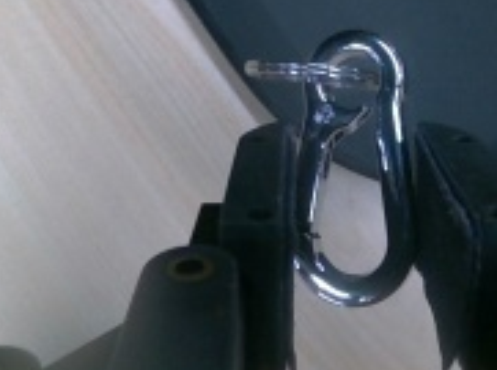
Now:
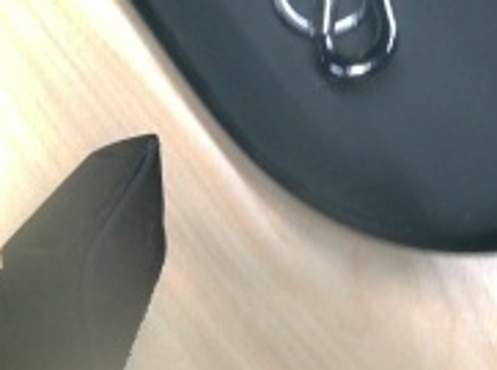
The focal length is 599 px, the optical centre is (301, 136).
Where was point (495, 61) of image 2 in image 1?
[473, 34]
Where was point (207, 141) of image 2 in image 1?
[230, 94]
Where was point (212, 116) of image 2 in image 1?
[235, 73]
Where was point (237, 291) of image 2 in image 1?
hidden
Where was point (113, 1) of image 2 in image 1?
out of view
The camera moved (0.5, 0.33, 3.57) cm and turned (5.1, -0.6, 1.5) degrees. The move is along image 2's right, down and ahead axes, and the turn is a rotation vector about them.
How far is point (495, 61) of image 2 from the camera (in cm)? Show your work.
In image 1: (473, 34)
Lens distortion: small
With the camera's turn undone = (473, 34) rotated by (-5.1, 0.6, -1.5) degrees = (476, 83)
Parallax in y = 83 − 61 = 22 px
Pixels from centre = 83 − 136 = -53 px
Depth = (focal length × move down − pixels from centre × move ahead) / parallax = (599 × 0.33 − (-53) × 3.57) / 22 = (197.67 − (-189.21)) / 22 = 386.88 / 22 = 17.6 cm
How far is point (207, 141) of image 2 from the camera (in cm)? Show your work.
In image 1: (230, 94)
Lens distortion: small
With the camera's turn undone = (230, 94) rotated by (-5.1, 0.6, -1.5) degrees = (236, 149)
Parallax in x = 236 − 207 = 29 px
Pixels from centre = 236 − 301 = -65 px
Depth = (focal length × move right − pixels from centre × move ahead) / parallax = (599 × 0.5 − (-65) × 3.57) / 29 = (299.5 − (-232.05)) / 29 = 531.55 / 29 = 18.3 cm
